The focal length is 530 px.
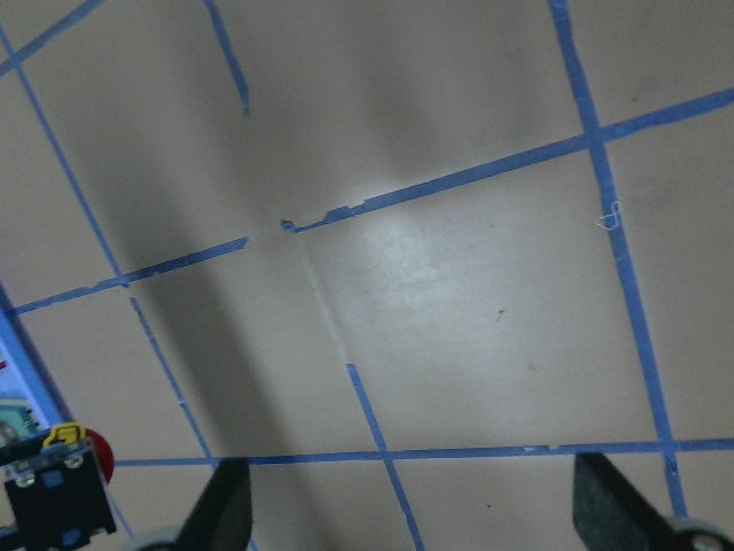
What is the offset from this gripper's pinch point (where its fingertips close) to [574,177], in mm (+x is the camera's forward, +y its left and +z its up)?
(197, -124, 124)

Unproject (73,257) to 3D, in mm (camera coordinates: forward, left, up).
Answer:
(590, 334, 16)

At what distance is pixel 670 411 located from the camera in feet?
1.279

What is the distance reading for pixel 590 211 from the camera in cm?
36.1

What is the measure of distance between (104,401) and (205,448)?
0.512ft

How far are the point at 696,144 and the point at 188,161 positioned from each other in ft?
1.301

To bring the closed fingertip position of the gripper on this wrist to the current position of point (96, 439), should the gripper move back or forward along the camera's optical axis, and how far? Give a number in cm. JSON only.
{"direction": "forward", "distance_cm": 7.8}

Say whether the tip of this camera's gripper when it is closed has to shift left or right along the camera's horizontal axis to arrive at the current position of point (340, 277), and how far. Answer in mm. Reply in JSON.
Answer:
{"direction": "left", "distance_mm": 40}

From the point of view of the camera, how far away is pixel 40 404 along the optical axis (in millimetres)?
711

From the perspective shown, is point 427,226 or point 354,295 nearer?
point 427,226

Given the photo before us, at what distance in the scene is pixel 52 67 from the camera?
1.636ft

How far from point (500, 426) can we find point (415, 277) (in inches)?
5.88

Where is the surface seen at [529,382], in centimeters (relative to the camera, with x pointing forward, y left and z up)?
(42.6, -12.5, -8.9)

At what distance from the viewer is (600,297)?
14.95 inches

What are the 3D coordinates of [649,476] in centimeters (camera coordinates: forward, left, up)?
(41.6, -21.7, -16.1)

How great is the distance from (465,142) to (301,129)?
5.24 inches

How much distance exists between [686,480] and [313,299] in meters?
0.333

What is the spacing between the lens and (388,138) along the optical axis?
15.65 inches

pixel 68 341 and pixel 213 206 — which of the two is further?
pixel 68 341

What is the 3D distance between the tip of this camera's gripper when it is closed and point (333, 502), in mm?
456

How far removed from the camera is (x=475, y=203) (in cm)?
39.0

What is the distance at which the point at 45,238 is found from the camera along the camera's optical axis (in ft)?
1.954

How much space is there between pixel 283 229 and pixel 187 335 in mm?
188

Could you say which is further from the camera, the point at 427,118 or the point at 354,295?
the point at 354,295

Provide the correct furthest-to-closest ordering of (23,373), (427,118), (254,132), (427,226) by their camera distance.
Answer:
(23,373)
(254,132)
(427,226)
(427,118)

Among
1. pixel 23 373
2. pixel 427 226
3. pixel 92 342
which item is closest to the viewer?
pixel 427 226

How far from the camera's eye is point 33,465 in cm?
20.1
